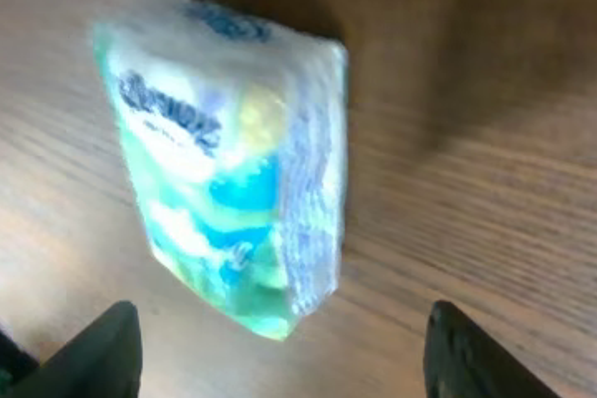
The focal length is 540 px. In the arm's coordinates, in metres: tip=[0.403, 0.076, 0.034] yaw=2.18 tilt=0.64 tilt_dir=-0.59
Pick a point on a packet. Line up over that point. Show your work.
Packet: at (224, 85)
Spot straight below the gripper: (385, 189)
Error right in the picture ≈ -0.018 m
Error up in the picture ≈ 0.039 m
Picture right, in the arm's axes = (cos(yaw), sin(yaw)) = (cos(2.18), sin(2.18)) = (-0.572, 0.820)
Picture up, in the arm's axes = (-sin(yaw), cos(yaw)) = (-0.820, -0.572)
Move = error right · picture right + error up · picture up = -0.018 · (-0.572, 0.820) + 0.039 · (-0.820, -0.572) = (-0.022, -0.037) m
Goal = tip + move = (0.403, 0.076) + (-0.022, -0.037) = (0.381, 0.039) m
Length of the move = √((-0.022)² + (-0.037)²) = 0.043 m
Lined up to begin with (within 0.02 m)? 0.043 ≥ 0.02, so no
